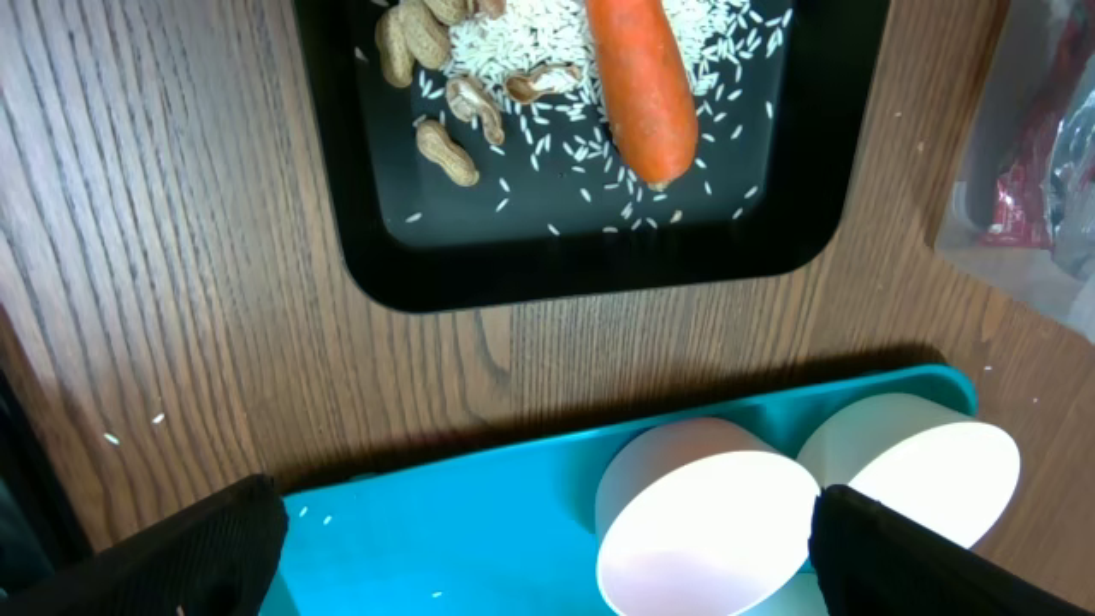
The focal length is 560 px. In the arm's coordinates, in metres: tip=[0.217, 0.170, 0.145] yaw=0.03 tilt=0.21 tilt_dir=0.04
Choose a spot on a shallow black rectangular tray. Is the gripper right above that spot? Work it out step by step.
Shallow black rectangular tray: at (476, 257)
Spot straight below the gripper: (470, 233)
Gap right in the image ≈ 0.002 m
Gap up in the image ≈ -0.009 m
Image right, in the arm's axes = (cos(yaw), sin(yaw)) = (cos(0.03), sin(0.03)) = (1.000, 0.030)
Image up, in the arm's axes = (-sin(yaw), cos(yaw)) = (-0.030, 1.000)
Move = gap right · image right + gap up · image up = 0.002 · (1.000, 0.030) + (-0.009) · (-0.030, 1.000) = (0.002, -0.009) m
Target = tip + move = (0.217, 0.170) + (0.002, -0.009) = (0.219, 0.161) m
Distance to move = √(0.002² + (-0.009)²) = 0.009 m
Lined up (within 0.02 m)? 0.009 < 0.02, so yes
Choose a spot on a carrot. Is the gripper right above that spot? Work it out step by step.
Carrot: at (644, 77)
Spot straight below the gripper: (470, 233)
Gap right in the image ≈ 0.059 m
Gap up in the image ≈ 0.061 m
Image right, in the arm's axes = (cos(yaw), sin(yaw)) = (cos(0.03), sin(0.03)) = (1.000, 0.030)
Image up, in the arm's axes = (-sin(yaw), cos(yaw)) = (-0.030, 1.000)
Move = gap right · image right + gap up · image up = 0.059 · (1.000, 0.030) + 0.061 · (-0.030, 1.000) = (0.057, 0.063) m
Target = tip + move = (0.217, 0.170) + (0.057, 0.063) = (0.274, 0.233) m
Distance to move = √(0.057² + 0.063²) = 0.085 m
Lined up (within 0.02 m)? 0.085 ≥ 0.02, so no
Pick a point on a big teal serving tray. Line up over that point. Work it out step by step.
Big teal serving tray: at (454, 536)
Spot straight below the gripper: (470, 233)
Gap right in the image ≈ -0.018 m
Gap up in the image ≈ -0.171 m
Image right, in the arm's axes = (cos(yaw), sin(yaw)) = (cos(0.03), sin(0.03)) = (1.000, 0.030)
Image up, in the arm's axes = (-sin(yaw), cos(yaw)) = (-0.030, 1.000)
Move = gap right · image right + gap up · image up = -0.018 · (1.000, 0.030) + (-0.171) · (-0.030, 1.000) = (-0.013, -0.172) m
Target = tip + move = (0.217, 0.170) + (-0.013, -0.172) = (0.204, -0.002) m
Distance to move = √((-0.013)² + (-0.172)²) = 0.172 m
Lined up already (within 0.02 m)? 0.172 ≥ 0.02, so no
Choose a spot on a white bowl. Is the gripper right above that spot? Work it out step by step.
White bowl: at (929, 461)
Spot straight below the gripper: (470, 233)
Gap right in the image ≈ 0.224 m
Gap up in the image ≈ -0.119 m
Image right, in the arm's axes = (cos(yaw), sin(yaw)) = (cos(0.03), sin(0.03)) = (1.000, 0.030)
Image up, in the arm's axes = (-sin(yaw), cos(yaw)) = (-0.030, 1.000)
Move = gap right · image right + gap up · image up = 0.224 · (1.000, 0.030) + (-0.119) · (-0.030, 1.000) = (0.228, -0.112) m
Target = tip + move = (0.217, 0.170) + (0.228, -0.112) = (0.445, 0.058) m
Distance to move = √(0.228² + (-0.112)²) = 0.254 m
Lined up (within 0.02 m)? 0.254 ≥ 0.02, so no
